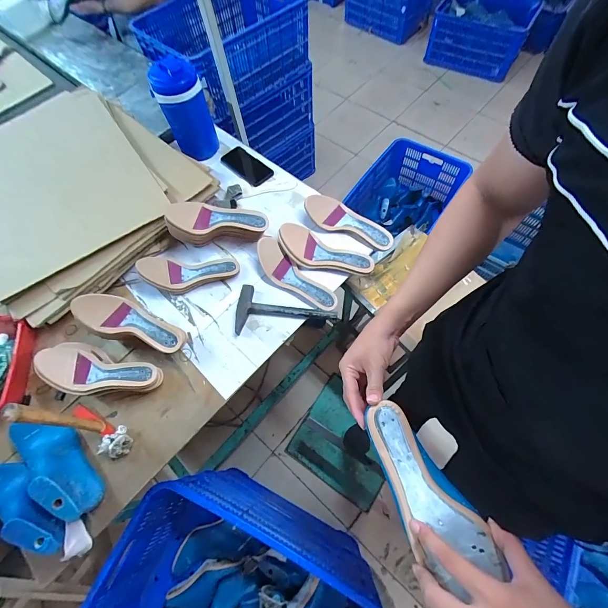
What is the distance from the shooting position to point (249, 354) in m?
0.714

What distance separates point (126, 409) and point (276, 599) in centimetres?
58.8

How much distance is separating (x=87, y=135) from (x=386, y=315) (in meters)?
1.129

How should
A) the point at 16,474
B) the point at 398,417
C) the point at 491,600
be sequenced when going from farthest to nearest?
1. the point at 16,474
2. the point at 398,417
3. the point at 491,600

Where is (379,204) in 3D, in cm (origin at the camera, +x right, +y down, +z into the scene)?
(39.1, -51.4, 162.5)

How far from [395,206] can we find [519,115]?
143.9cm

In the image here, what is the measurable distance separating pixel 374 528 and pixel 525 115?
54.53 inches

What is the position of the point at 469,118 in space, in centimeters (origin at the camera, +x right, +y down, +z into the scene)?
(118.4, -132.7, 224.4)

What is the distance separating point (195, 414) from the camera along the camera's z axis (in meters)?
0.672

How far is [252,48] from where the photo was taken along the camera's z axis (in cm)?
123.2

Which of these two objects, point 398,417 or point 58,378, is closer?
point 398,417

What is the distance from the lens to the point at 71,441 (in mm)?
645

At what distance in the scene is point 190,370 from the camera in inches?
27.80

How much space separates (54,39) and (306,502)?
237.3 cm

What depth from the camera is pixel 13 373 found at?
0.687m

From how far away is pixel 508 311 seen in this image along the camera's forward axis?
1.152 ft

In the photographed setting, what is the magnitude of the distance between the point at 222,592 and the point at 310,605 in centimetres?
27.9

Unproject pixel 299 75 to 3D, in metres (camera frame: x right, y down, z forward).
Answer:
(-0.021, -1.059, 1.454)

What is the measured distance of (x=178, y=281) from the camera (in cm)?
78.6

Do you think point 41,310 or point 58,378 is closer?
point 58,378

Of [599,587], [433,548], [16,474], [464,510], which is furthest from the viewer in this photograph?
[599,587]

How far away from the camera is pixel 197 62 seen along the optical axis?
1.124m

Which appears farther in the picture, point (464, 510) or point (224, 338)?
point (224, 338)
